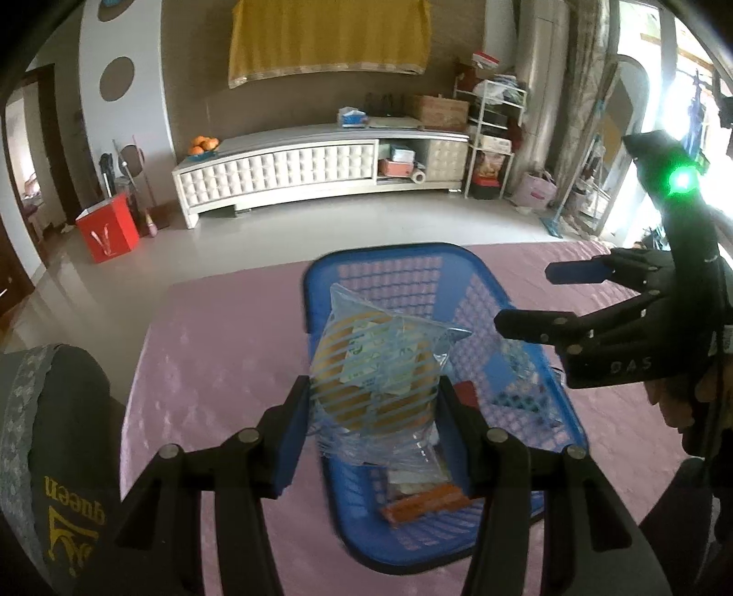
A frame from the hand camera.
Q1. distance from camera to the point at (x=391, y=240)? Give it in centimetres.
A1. It's 124.1 cm away.

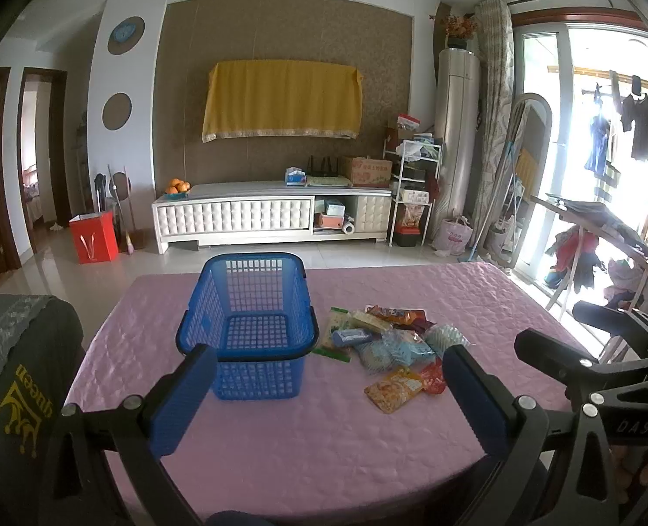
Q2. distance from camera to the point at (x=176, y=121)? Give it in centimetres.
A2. It's 153.7 cm away.

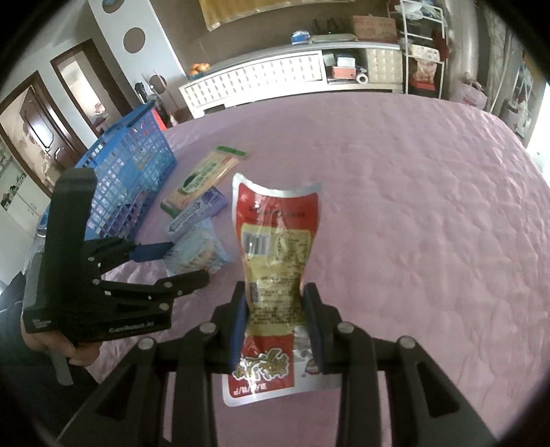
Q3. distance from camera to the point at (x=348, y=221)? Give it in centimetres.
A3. It's 17.8 cm away.

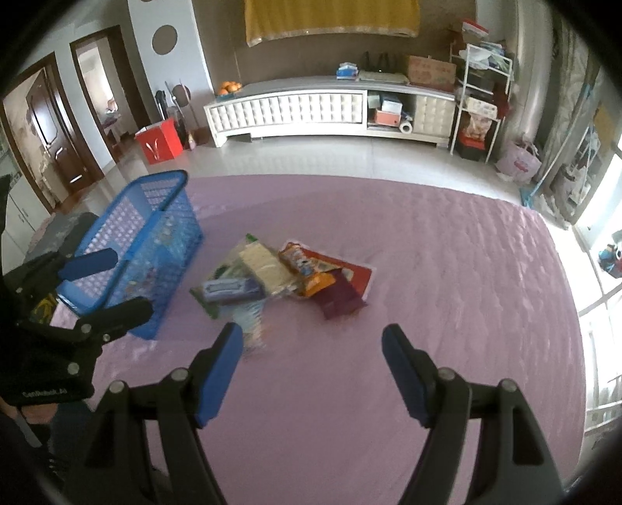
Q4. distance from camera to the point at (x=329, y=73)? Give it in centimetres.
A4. It's 126.3 cm away.

